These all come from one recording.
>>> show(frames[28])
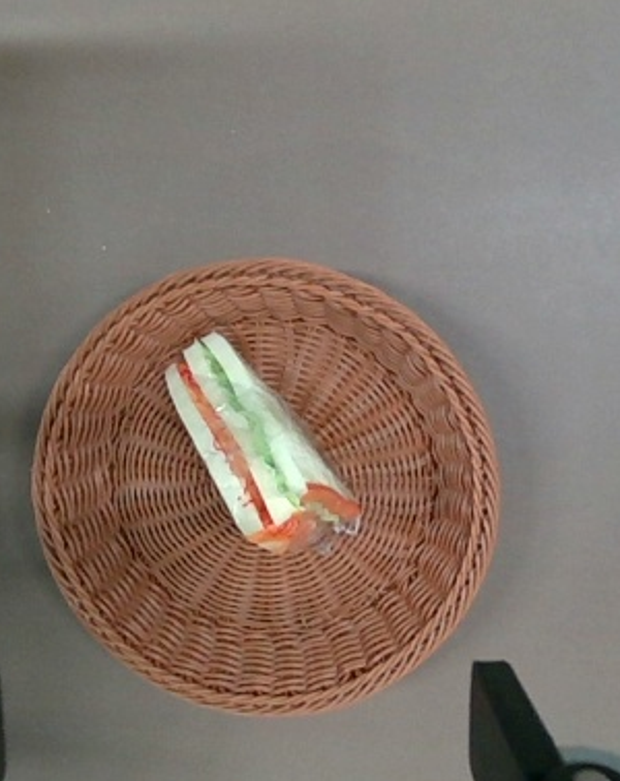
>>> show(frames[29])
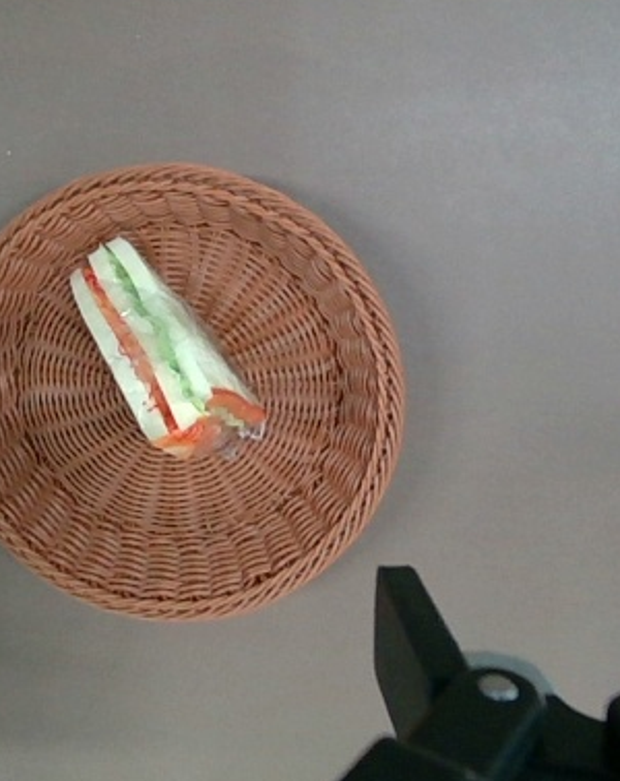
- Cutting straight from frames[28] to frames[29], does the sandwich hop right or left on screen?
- Left
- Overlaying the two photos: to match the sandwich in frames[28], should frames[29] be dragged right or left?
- Right
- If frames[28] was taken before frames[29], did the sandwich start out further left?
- No
